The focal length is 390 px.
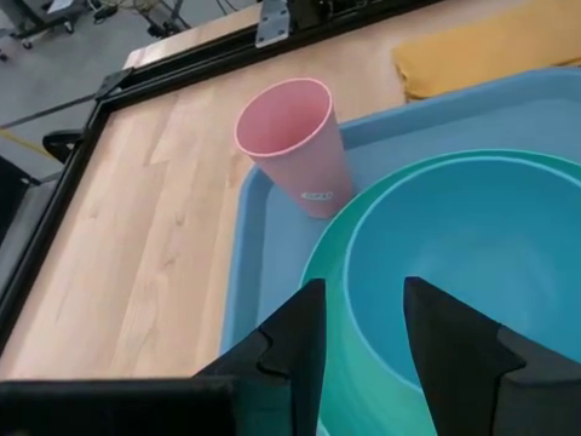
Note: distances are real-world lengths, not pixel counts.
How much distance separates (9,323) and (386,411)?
0.442 m

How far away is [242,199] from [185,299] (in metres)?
0.112

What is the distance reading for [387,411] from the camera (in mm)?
250

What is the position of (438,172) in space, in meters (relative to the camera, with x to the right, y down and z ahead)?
(0.096, -0.029, 0.246)

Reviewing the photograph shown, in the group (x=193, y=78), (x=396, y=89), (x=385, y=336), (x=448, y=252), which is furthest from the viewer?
(x=193, y=78)

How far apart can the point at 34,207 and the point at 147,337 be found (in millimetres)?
2469

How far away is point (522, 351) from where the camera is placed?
0.061 meters

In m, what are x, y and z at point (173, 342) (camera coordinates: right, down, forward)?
(-0.106, 0.113, 0.366)

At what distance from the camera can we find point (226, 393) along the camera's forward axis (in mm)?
36

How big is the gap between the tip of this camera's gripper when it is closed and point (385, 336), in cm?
13.4

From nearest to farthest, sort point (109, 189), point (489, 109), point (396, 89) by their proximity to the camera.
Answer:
point (489, 109), point (396, 89), point (109, 189)

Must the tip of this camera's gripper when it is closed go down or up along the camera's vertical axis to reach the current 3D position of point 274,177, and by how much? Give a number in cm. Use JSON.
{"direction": "up", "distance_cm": 5.3}

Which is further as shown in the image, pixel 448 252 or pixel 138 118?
pixel 138 118

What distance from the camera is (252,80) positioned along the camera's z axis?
1.849ft

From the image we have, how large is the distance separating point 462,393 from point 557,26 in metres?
0.464

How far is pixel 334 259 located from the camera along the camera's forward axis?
31.5 centimetres

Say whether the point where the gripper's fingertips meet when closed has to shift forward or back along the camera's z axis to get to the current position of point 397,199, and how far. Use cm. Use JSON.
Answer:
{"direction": "forward", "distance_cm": 14.5}

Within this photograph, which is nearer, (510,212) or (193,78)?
(510,212)

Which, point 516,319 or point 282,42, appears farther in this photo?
point 282,42

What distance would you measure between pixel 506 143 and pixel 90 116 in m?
0.613

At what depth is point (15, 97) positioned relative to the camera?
11.748 ft

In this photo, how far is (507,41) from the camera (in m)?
0.400

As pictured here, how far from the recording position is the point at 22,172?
8.401 feet

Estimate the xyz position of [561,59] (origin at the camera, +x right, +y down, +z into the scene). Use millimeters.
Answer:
(262, -154, 357)

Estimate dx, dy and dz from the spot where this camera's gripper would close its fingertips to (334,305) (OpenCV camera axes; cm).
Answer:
(1.5, 4.7, 19.3)

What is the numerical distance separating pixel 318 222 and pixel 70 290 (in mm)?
303

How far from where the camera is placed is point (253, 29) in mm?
611
